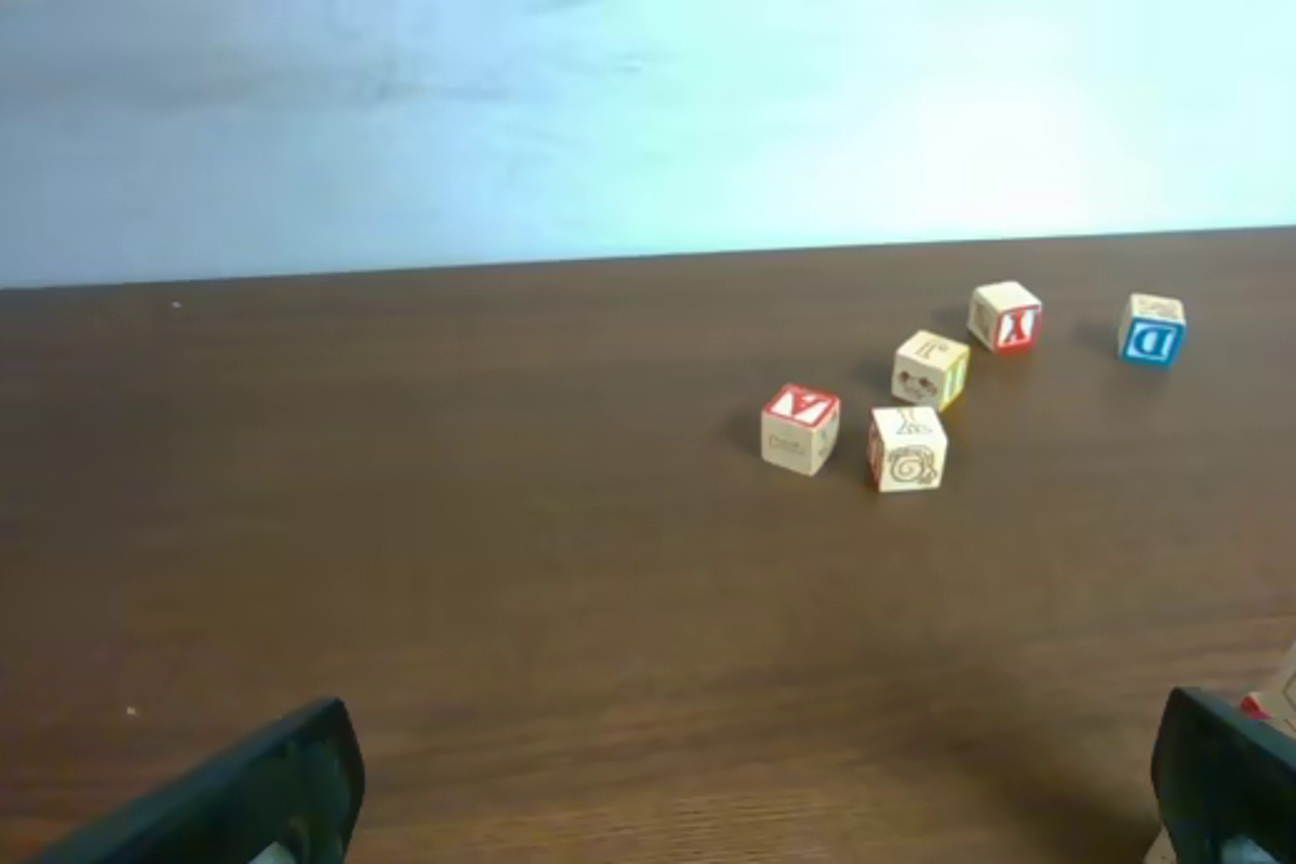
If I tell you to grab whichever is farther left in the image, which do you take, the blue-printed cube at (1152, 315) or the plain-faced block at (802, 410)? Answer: the plain-faced block
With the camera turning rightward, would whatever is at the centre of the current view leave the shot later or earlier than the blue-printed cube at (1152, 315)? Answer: earlier
